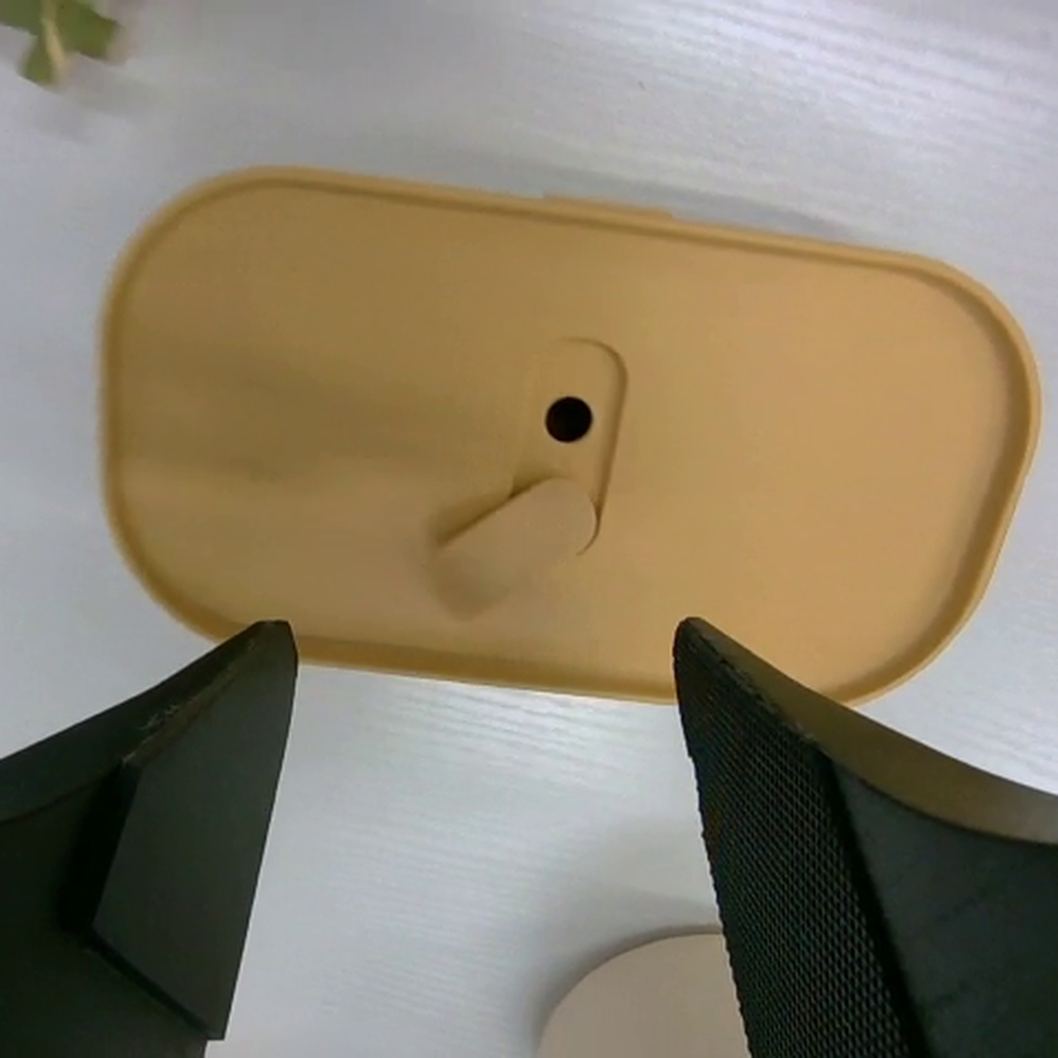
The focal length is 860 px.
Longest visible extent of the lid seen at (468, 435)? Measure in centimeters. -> 19.0
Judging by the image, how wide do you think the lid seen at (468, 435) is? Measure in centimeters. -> 10.4
